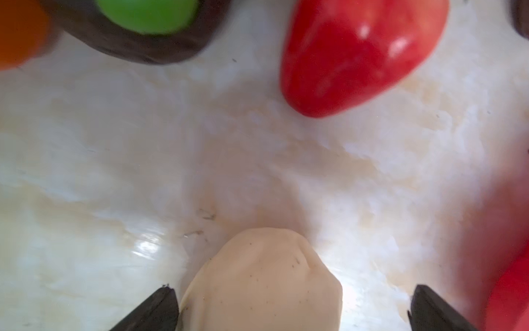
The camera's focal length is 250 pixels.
**Quick one: depth of the table at pixel [85, 143] in centimeters? A rough figure will do. Digits only.**
12

**Is point [302, 194] at less than 18 cm from the camera? Yes or no?**
yes

**At what distance from the camera does the dark fruit at pixel [156, 49] appear in centimeters? A rough figure will do. Digits only.**
8

**The strawberry at pixel [362, 27] closer than 4.9 cm to the lens? Yes or no?**
no

**Depth reading at point [365, 13] in centimeters? A rough figure will do. Digits only.**
8

**Estimate depth: point [49, 290]. Answer in centimeters. A rough figure will do. Digits only.**
13

